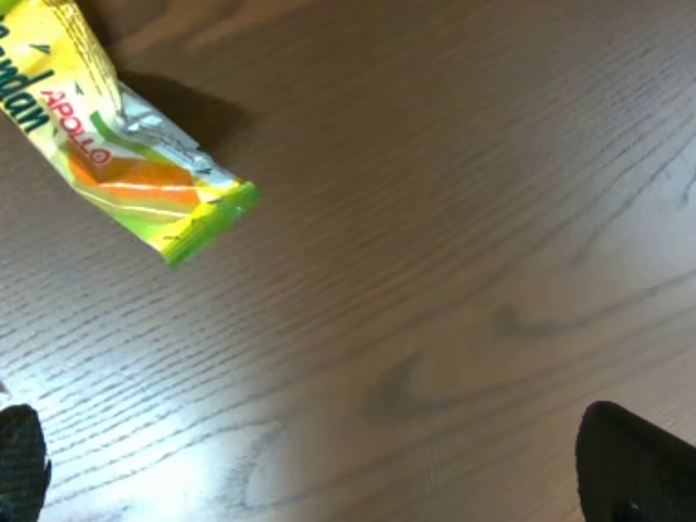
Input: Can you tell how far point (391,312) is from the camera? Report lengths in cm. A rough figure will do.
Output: 30cm.
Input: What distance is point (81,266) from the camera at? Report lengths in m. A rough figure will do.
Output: 0.24m.
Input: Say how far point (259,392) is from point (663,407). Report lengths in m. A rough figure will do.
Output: 0.27m.
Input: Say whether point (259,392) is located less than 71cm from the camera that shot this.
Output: Yes.
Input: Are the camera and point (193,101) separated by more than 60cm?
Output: No.
